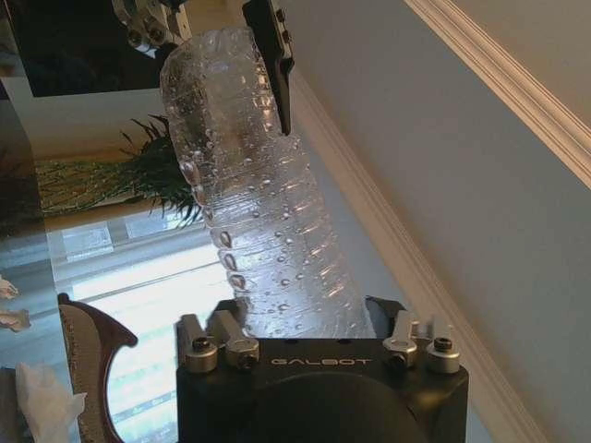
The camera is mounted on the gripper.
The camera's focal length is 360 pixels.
distance from camera to point (426,307)?
Answer: 1.93 m.
Between point (426,307) and point (449,308), how far is it?
Answer: 0.12 m.
What's the z-distance of point (449,308) from the camera?
Answer: 1.93 m.
